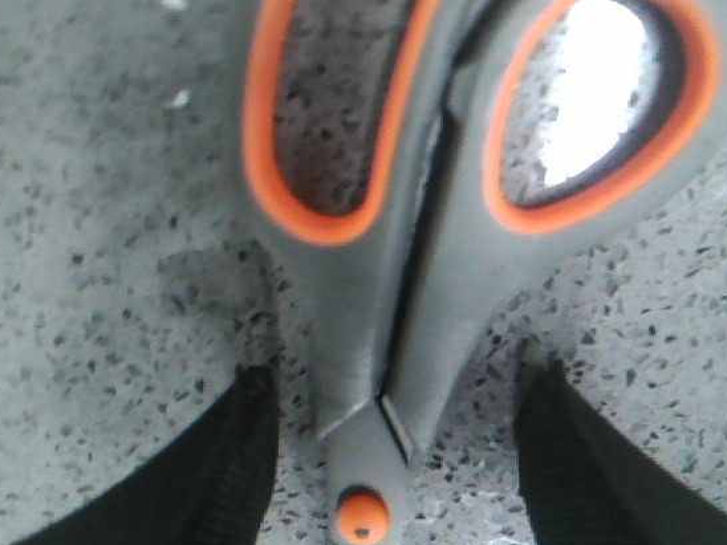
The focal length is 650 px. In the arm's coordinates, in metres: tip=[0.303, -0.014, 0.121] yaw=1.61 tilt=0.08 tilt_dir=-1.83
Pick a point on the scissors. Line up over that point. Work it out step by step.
Scissors: pixel (417, 267)
Going straight down, the gripper lands at: (405, 394)
Offset right in the picture: about 0.002 m
Offset up in the picture: about 0.025 m
Picture right, in the arm's axes = (cos(yaw), sin(yaw)) = (cos(1.61), sin(1.61)) = (-0.039, 0.999)
Picture up, in the arm's axes = (-sin(yaw), cos(yaw)) = (-0.999, -0.039)
Move = offset right * picture right + offset up * picture up = 0.002 * (-0.039, 0.999) + 0.025 * (-0.999, -0.039) = (-0.025, 0.001) m
Target = tip + move = (0.303, -0.014) + (-0.025, 0.001) = (0.278, -0.013) m
Length of the move = sqrt((-0.025)^2 + 0.001^2) = 0.025 m
Lined up already (within 0.02 m)? 0.025 >= 0.02, so no
